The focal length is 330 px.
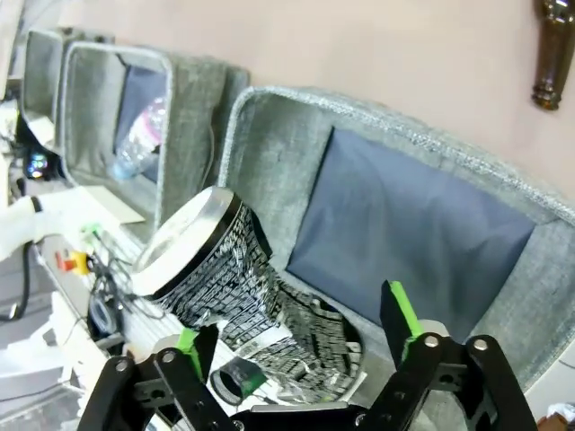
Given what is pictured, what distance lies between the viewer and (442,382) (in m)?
0.09

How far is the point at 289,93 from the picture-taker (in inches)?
7.51

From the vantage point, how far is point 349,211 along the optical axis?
29.4 centimetres

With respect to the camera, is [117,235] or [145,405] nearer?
[145,405]

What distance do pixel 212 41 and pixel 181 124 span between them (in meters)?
0.13

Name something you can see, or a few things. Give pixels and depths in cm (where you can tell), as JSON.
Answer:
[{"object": "dark blue can", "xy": [234, 279]}, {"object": "CAN basket", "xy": [296, 135], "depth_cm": 27.3}]

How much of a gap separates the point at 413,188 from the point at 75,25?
771 millimetres

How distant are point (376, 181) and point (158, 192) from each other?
0.671 ft

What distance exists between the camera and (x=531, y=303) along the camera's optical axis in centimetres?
21.0

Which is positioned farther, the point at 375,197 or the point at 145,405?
the point at 375,197

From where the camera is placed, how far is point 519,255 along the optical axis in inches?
8.76

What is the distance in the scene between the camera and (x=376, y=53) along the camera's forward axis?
0.816 feet

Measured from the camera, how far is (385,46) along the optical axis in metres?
0.24

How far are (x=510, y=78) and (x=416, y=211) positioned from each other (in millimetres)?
139

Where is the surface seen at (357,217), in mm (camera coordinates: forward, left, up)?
(293, -59, 4)

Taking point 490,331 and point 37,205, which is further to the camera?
point 37,205

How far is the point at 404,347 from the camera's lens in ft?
0.34

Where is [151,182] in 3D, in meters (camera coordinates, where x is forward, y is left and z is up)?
(0.416, 0.192, 0.054)
